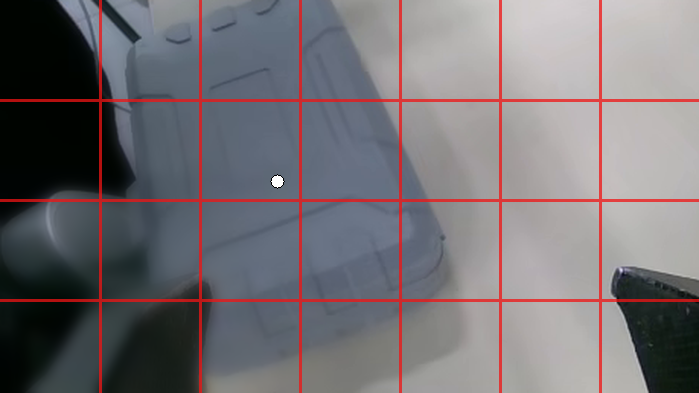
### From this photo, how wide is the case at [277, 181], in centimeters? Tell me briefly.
About 11.2 cm, judging by the image.

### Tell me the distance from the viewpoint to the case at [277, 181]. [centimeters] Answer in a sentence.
The camera is 24.5 cm from the case at [277, 181].

